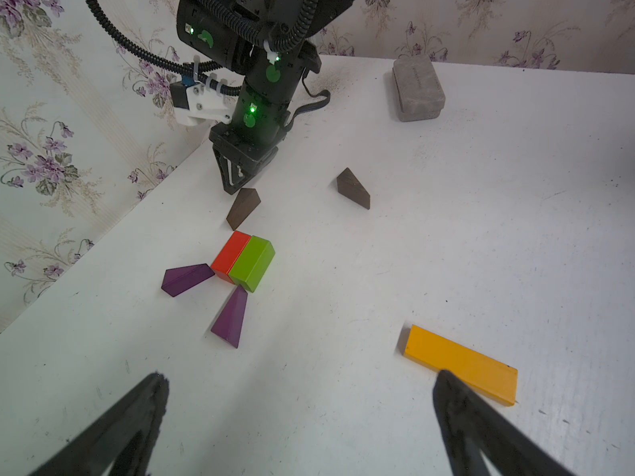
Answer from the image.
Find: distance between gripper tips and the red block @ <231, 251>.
27.7 centimetres.
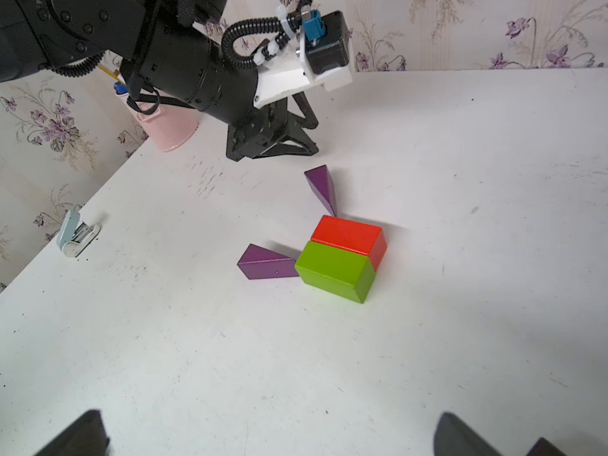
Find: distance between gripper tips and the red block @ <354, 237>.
22.0 centimetres.
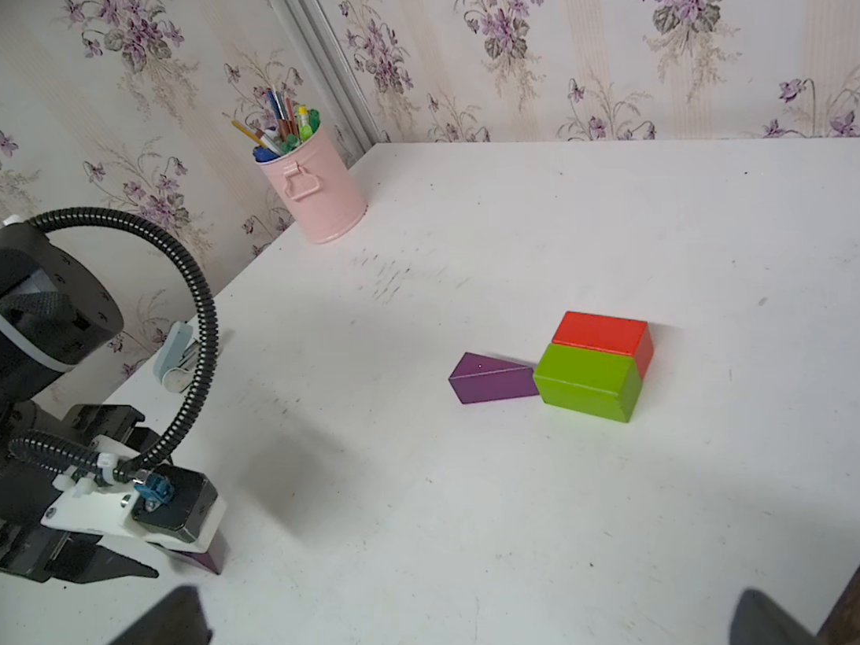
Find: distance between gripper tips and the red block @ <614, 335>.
28.0 centimetres.
